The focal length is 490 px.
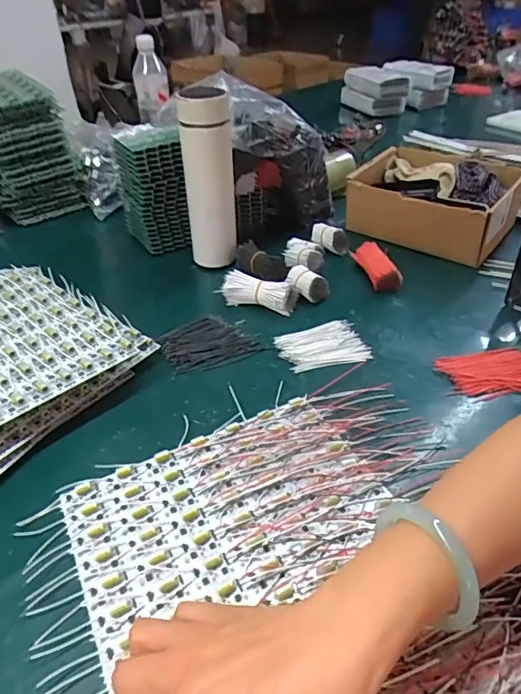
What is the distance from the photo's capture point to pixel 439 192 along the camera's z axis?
717mm

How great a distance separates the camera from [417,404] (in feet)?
1.600

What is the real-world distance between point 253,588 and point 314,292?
372mm

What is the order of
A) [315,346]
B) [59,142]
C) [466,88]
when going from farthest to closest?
[466,88] > [59,142] > [315,346]

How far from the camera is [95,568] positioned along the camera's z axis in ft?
1.191

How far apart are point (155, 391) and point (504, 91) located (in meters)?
1.608

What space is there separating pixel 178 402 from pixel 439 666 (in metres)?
0.309

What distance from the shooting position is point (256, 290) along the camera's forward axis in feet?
2.021

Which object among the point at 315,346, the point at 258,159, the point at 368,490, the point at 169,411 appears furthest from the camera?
the point at 258,159

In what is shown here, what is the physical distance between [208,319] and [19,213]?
42.2 centimetres

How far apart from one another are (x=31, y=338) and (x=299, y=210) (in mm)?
433

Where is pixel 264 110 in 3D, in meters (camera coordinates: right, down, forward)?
(0.005, -0.308, 0.644)

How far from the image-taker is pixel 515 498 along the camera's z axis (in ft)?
0.978

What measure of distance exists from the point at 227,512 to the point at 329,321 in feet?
0.916

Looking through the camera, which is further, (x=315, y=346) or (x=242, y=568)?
(x=315, y=346)

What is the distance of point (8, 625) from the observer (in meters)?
0.332

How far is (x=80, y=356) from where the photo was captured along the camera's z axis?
482 millimetres

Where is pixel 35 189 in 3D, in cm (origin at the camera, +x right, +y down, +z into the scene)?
(-36.0, -25.2, 78.9)

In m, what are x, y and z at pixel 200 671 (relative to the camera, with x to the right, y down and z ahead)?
(-0.029, 0.157, 0.239)

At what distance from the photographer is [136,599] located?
0.345 metres

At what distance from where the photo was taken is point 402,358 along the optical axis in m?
0.544

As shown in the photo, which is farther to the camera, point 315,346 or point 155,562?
point 315,346

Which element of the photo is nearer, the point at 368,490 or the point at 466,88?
the point at 368,490
